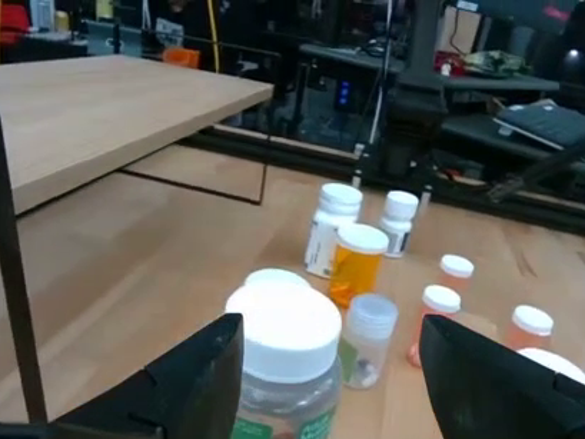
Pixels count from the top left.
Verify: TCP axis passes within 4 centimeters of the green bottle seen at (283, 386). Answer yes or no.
no
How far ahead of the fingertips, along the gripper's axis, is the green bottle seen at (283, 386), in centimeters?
Around 5.9 centimeters forward.
